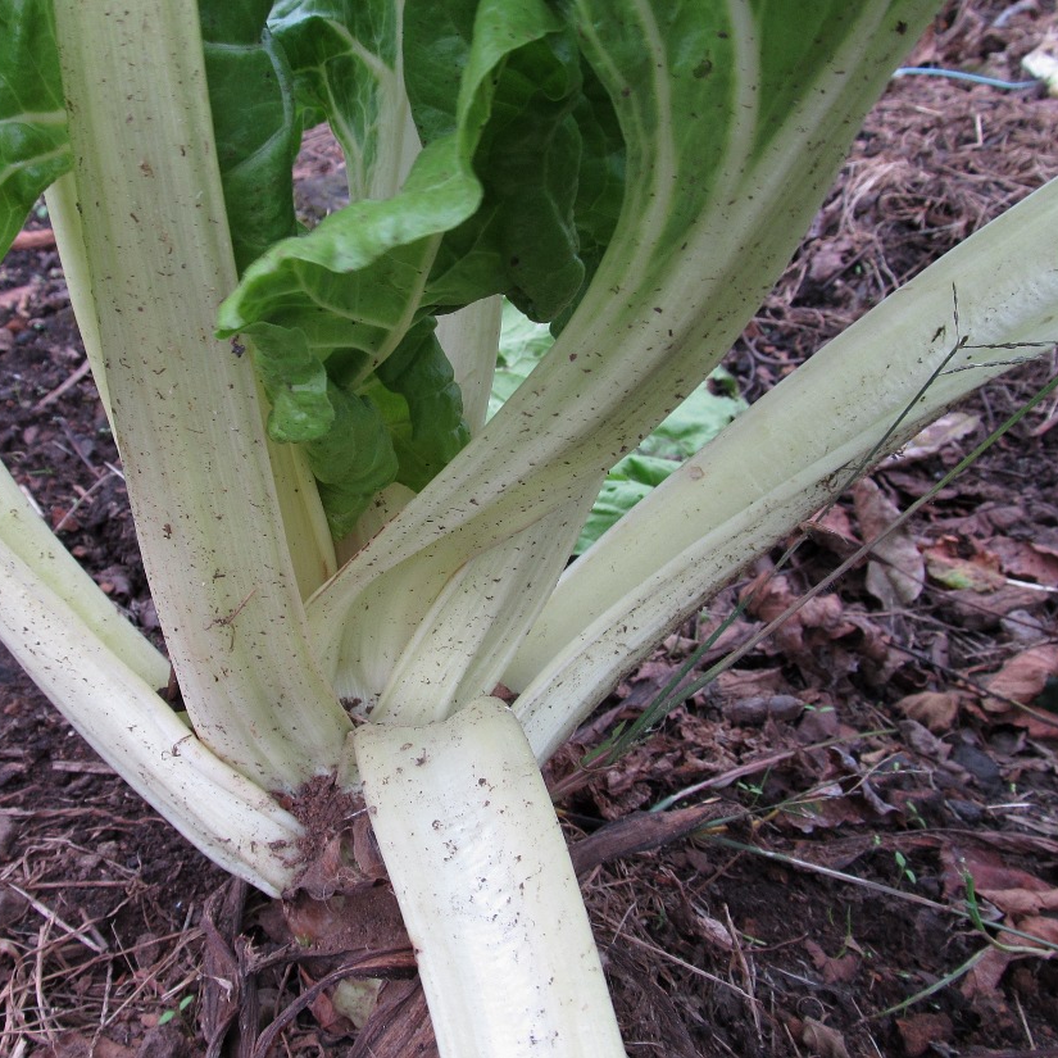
Any idea how wide the blue wire at (967, 78) is? around 0.5 centimetres
Please tell me the depth of the crinkled green leaf at (663, 453) as seen from the camera. around 64.1 centimetres
Which is farther from the spot the photo was taken from, the dried leaf on ground at (888, 548) or the green chard leaf at (421, 407)? the dried leaf on ground
